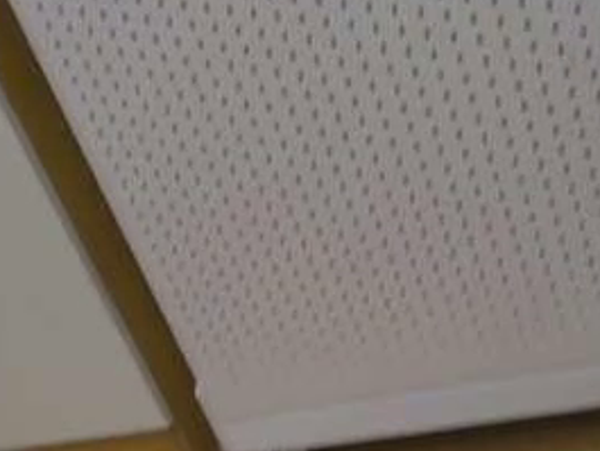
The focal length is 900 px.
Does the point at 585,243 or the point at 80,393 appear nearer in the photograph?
the point at 585,243

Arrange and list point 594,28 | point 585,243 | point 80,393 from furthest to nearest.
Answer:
1. point 80,393
2. point 585,243
3. point 594,28

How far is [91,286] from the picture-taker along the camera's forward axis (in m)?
0.891

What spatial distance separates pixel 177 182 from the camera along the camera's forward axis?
2.524 feet

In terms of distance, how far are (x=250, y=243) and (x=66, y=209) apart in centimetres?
20.2

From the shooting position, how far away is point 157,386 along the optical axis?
0.926m

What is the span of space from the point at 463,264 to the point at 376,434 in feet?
0.668

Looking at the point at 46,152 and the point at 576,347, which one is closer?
the point at 576,347

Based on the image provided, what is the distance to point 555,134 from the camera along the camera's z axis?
2.186 feet

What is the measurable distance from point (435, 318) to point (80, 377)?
411 mm

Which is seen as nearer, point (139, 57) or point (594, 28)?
point (594, 28)

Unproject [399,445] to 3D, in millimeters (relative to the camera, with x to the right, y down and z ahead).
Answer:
(99, 221, 882)

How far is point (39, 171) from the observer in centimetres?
84.4

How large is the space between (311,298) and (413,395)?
0.131 meters

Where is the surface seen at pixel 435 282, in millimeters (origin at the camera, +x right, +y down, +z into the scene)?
(112, 49, 746)

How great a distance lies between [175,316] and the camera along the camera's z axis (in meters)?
0.836

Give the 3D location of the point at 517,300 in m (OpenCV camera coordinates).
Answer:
(0.177, 0.063, 0.735)

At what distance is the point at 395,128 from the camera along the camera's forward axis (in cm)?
69.6

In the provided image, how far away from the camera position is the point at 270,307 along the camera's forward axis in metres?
0.801

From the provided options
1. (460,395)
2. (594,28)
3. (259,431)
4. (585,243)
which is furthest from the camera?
(259,431)

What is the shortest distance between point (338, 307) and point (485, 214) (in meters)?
0.156

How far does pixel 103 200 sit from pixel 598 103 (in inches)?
18.46

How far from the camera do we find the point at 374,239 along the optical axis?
742 millimetres
